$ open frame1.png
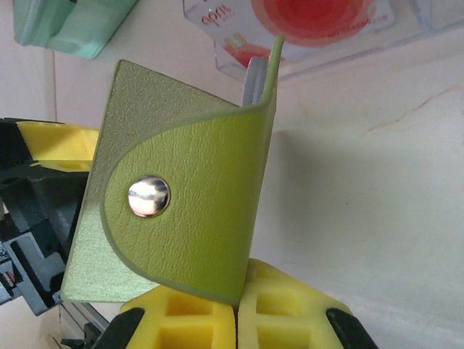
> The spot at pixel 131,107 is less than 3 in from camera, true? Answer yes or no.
no
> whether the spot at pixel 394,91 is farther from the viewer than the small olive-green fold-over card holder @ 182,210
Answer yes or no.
yes
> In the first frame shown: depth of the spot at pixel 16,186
4.2 in
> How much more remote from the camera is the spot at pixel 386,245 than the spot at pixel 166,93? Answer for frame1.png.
0.8 in
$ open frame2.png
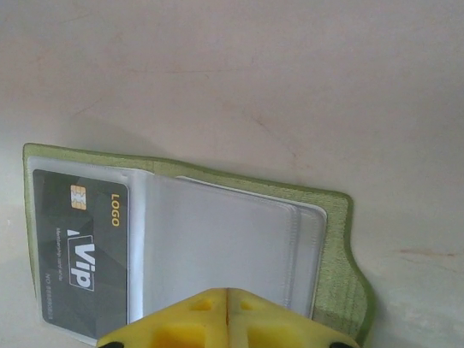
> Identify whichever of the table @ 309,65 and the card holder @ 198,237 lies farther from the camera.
the card holder
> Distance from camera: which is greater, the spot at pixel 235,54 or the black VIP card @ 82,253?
the black VIP card @ 82,253
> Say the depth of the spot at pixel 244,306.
3.2 in
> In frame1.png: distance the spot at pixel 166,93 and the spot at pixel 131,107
0.6 in
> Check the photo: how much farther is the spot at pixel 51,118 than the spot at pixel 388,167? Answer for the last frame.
3.7 in
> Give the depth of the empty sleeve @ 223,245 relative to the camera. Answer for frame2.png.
5.5 in
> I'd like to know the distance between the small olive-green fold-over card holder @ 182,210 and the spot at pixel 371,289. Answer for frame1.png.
4.5 in
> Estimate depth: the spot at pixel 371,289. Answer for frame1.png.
5.3 in
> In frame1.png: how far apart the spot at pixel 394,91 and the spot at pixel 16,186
6.3 in
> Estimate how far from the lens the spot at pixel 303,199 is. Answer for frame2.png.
4.6 in
